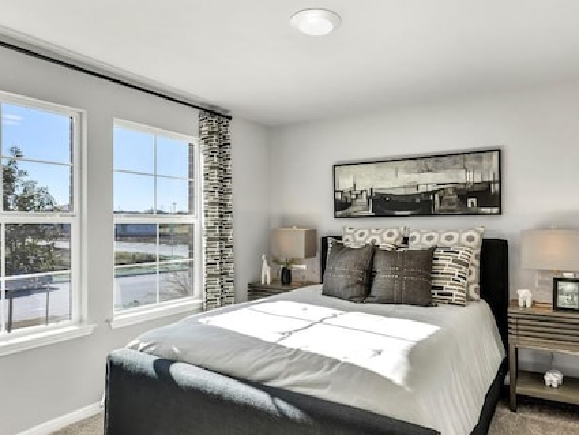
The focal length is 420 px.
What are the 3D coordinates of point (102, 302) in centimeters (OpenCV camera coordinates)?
(-135, 62, 318)

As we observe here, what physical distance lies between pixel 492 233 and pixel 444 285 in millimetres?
844

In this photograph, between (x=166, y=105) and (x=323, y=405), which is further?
(x=166, y=105)

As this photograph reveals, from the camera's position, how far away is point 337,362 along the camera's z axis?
5.92 feet

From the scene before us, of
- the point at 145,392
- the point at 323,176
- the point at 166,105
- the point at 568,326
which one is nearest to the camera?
the point at 145,392

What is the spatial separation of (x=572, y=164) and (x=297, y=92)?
2269mm

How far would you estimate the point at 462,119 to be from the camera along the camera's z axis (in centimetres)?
359

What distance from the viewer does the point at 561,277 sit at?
2.89 m

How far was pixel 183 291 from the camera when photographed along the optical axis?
3.86 m

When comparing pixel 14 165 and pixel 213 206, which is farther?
pixel 213 206

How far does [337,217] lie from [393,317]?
1.83 meters

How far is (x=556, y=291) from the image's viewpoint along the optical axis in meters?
2.86

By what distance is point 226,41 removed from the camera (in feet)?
8.70

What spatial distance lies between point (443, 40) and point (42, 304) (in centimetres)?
309

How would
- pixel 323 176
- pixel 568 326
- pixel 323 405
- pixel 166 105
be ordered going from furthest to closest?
pixel 323 176, pixel 166 105, pixel 568 326, pixel 323 405

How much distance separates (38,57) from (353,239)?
104 inches

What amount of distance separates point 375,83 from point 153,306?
2.57m

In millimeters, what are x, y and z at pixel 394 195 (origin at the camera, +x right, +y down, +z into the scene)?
(1005, -206, 3927)

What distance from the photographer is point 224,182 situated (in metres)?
4.09

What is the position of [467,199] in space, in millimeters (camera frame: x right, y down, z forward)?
(1552, -153, 3528)

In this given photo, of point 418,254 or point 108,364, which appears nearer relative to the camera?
point 108,364

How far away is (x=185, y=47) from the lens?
2750 mm

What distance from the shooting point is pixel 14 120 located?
279 cm
